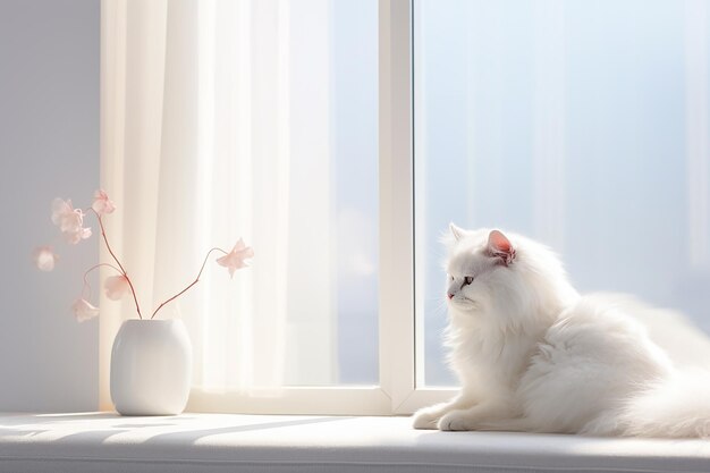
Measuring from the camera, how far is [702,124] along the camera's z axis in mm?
2428

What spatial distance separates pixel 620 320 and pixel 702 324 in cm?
45

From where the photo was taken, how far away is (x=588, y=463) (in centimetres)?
169

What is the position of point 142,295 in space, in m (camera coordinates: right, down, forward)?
(-0.59, 0.16, 2.68)

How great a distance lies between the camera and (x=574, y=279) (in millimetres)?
2502

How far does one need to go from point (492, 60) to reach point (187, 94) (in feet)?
2.75

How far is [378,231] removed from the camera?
8.75 ft

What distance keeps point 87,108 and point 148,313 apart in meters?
0.61

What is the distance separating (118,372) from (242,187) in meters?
0.59

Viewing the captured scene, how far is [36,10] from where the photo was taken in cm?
276

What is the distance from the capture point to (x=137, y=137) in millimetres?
2684

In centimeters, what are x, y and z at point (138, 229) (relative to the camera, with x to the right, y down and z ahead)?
(-61, -2, 270)

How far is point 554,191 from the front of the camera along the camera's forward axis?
2521mm

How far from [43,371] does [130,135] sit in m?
0.70

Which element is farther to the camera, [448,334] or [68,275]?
[68,275]

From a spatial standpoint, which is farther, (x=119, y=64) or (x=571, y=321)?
(x=119, y=64)

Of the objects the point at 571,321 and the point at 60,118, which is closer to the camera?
the point at 571,321

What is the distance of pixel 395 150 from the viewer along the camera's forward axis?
8.63ft

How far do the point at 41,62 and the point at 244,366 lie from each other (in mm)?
1052

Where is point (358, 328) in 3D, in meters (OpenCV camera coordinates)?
(0.01, 0.25, 2.65)

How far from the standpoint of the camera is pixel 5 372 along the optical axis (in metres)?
2.68
